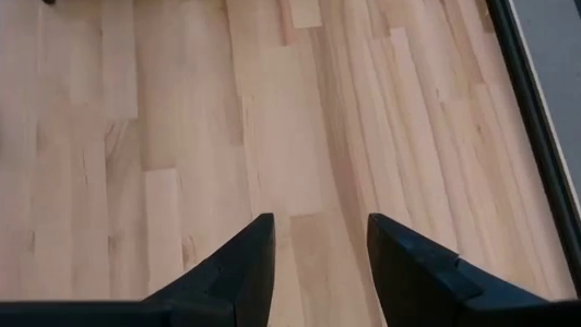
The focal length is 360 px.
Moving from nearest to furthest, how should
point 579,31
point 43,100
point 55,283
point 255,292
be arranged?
point 255,292 < point 55,283 < point 43,100 < point 579,31

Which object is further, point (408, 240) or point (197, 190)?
point (197, 190)

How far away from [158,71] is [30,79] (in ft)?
0.59

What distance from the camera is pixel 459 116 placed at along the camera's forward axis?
0.49 meters

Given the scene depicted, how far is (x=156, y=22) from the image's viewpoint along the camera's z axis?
1.708ft

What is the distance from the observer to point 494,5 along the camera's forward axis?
1.721ft

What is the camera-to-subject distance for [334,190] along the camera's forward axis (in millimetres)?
468

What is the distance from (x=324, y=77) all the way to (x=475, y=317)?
471 millimetres

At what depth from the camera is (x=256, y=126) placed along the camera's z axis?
485mm

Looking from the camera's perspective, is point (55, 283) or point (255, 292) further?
point (55, 283)

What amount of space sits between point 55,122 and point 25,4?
0.648ft

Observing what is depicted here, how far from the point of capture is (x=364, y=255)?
45.0 centimetres

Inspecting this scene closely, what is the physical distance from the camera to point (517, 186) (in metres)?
0.47

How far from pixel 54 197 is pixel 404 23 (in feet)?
1.78

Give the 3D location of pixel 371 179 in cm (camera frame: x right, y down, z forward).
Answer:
(10.8, 2.1, 47.1)

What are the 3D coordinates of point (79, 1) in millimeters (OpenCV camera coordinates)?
(-314, -241, 527)

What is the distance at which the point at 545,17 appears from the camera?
1.49 metres

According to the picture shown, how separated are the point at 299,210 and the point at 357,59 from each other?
233 mm

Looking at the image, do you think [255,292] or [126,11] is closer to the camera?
[255,292]

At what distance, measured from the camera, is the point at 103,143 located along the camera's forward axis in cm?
47.7

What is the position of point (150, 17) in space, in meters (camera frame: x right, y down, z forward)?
(-0.206, -0.214, 0.522)

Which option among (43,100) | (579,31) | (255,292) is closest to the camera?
(255,292)

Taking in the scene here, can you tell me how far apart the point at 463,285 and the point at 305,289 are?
0.40m
